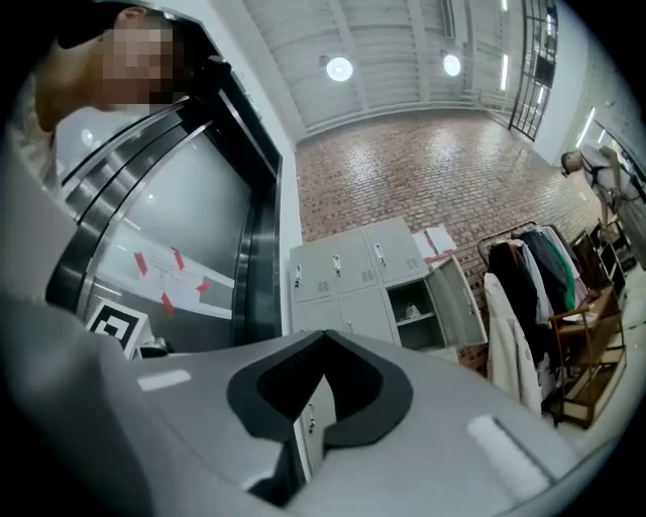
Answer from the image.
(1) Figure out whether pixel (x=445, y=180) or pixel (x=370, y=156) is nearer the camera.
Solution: Pixel (x=445, y=180)
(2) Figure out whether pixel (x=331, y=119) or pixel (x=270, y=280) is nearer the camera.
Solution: Pixel (x=270, y=280)
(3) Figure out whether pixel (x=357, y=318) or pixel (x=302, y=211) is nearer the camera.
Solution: Pixel (x=357, y=318)
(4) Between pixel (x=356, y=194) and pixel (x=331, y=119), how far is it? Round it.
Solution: 290 centimeters
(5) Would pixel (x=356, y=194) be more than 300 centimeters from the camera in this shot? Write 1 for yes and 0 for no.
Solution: 0
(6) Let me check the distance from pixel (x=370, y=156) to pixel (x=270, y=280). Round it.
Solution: 237 centimeters
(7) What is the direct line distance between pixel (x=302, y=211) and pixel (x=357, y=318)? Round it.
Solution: 160 centimeters
